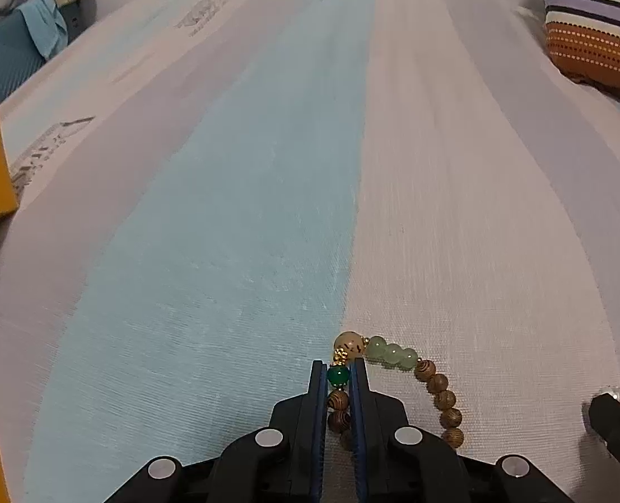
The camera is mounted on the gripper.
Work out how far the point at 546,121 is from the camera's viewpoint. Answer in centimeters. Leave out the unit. 30.0
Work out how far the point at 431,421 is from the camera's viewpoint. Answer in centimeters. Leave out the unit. 11.6
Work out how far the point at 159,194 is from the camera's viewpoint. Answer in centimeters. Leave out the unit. 22.2
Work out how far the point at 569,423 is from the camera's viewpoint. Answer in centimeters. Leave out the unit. 10.7
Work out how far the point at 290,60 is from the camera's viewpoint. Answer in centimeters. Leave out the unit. 38.8
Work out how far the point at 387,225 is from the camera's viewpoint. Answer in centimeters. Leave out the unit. 18.9
